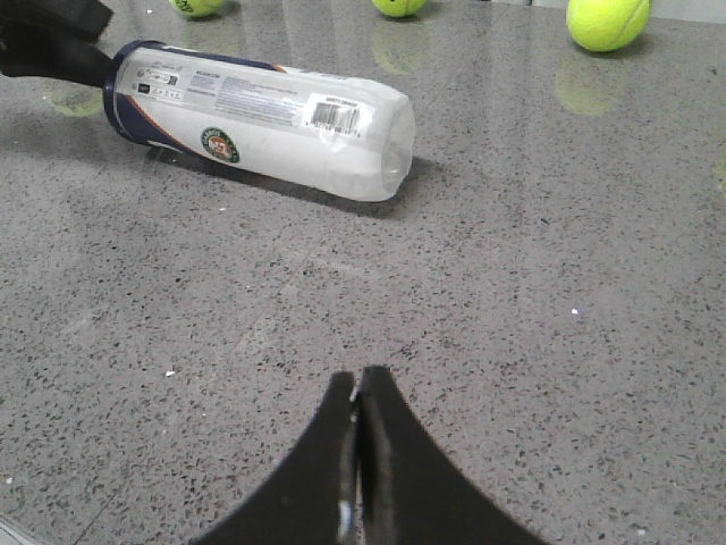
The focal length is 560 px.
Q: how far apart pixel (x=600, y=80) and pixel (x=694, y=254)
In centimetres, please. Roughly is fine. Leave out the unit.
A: 21
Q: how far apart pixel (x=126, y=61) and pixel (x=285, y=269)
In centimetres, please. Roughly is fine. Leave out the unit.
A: 19
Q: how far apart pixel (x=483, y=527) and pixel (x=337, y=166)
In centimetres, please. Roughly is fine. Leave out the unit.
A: 28
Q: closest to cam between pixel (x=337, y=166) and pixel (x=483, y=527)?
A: pixel (x=483, y=527)
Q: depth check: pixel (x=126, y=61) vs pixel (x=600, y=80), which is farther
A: pixel (x=600, y=80)
